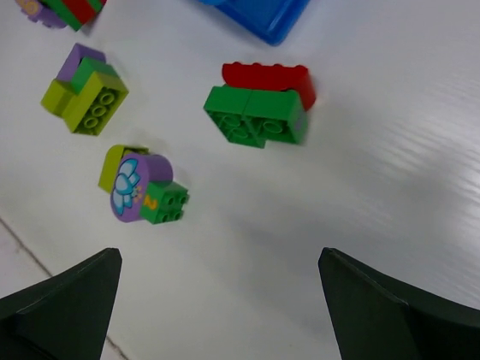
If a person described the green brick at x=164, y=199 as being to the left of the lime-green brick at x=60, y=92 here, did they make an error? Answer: Yes.
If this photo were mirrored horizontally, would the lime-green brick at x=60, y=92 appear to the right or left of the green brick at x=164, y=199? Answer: Right.
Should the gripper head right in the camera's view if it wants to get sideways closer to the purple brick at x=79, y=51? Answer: No.
